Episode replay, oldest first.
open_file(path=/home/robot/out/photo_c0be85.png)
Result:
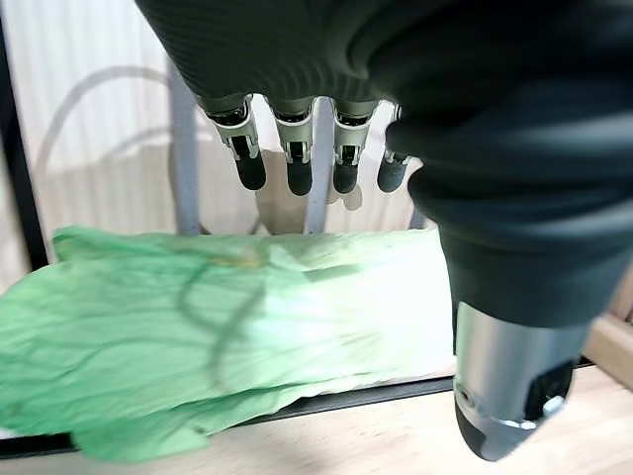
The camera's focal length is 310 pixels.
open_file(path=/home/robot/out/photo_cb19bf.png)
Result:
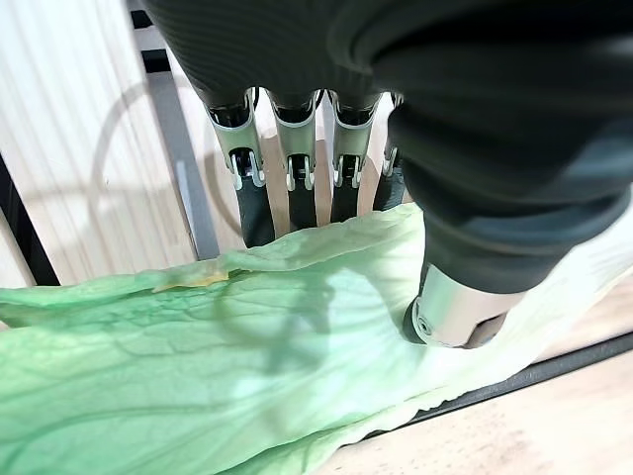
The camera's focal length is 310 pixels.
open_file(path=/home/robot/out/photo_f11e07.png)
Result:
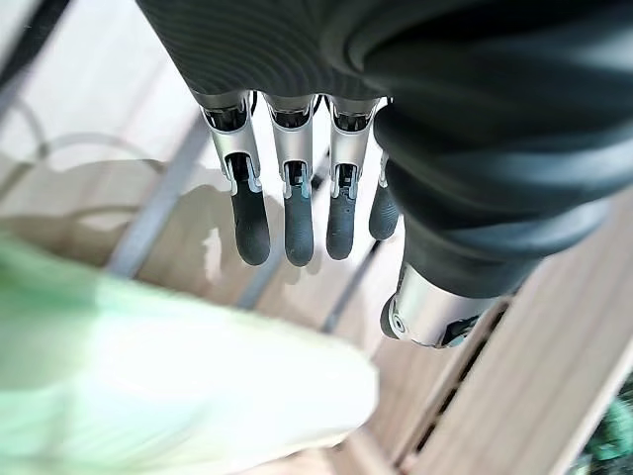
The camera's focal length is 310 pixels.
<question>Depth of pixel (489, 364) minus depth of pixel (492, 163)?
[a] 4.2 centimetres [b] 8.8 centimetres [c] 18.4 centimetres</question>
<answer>[c]</answer>
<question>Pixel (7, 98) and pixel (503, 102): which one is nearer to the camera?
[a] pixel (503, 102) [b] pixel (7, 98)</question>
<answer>[a]</answer>
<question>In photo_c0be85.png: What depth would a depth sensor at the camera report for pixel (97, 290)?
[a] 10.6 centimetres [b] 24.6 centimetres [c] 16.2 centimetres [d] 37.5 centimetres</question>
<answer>[c]</answer>
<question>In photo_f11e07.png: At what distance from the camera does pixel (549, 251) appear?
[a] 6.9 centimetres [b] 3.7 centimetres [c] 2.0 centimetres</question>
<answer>[a]</answer>
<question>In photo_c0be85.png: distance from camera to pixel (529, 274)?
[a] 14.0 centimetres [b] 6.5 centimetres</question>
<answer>[b]</answer>
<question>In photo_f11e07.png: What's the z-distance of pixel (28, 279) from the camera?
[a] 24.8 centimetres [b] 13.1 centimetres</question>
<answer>[b]</answer>
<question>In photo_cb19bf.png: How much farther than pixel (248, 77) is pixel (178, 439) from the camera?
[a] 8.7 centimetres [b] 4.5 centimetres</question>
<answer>[b]</answer>
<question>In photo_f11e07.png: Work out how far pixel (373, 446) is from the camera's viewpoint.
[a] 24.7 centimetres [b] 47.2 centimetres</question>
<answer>[a]</answer>
